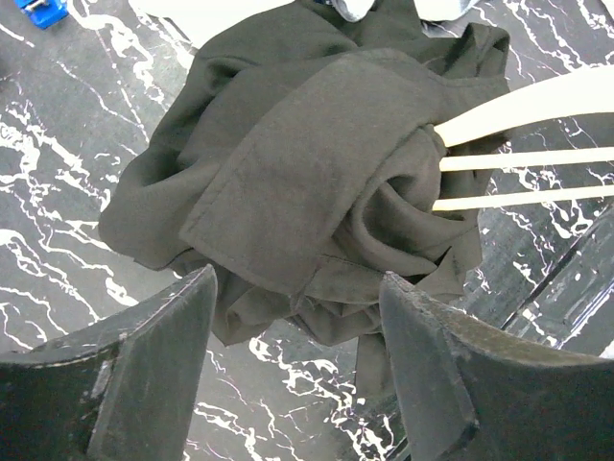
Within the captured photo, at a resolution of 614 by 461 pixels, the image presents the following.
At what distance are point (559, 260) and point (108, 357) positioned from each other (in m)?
0.50

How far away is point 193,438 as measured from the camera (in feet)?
1.32

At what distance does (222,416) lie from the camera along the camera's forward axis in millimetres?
403

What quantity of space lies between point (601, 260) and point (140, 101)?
21.48 inches

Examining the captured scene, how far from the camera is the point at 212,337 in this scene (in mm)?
391

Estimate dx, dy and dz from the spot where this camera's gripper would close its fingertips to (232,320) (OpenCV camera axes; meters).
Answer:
(-0.061, 0.063, 0.205)

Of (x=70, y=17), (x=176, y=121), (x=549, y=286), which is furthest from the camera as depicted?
(x=549, y=286)

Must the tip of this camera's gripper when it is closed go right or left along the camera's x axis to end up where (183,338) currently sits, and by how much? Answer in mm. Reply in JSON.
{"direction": "left", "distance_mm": 34}

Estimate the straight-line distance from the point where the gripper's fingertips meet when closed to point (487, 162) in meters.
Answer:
0.11

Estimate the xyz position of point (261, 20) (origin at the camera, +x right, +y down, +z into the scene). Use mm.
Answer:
(-33, -185, 325)

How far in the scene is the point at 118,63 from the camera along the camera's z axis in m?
0.35

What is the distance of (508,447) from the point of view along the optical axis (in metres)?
0.06

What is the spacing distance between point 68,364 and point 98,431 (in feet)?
0.06

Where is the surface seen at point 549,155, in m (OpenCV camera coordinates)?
(0.126, -0.039, 0.187)

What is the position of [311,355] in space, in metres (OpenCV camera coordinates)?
(0.012, 0.133, 0.408)

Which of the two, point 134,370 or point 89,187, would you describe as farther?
point 89,187

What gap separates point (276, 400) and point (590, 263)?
0.40m

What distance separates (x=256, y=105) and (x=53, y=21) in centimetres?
21.8

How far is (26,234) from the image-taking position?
13.96 inches

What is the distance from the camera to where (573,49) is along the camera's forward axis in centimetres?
40.9

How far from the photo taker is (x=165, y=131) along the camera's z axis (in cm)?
30.8

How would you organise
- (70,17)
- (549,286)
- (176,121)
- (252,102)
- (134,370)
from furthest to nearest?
(549,286)
(70,17)
(176,121)
(252,102)
(134,370)

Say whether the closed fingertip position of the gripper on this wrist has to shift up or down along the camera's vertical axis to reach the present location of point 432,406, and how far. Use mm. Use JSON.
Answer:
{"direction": "down", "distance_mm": 24}

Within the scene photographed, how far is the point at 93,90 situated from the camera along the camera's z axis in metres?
0.35

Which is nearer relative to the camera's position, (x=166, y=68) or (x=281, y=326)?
(x=166, y=68)

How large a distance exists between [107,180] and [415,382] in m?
0.35
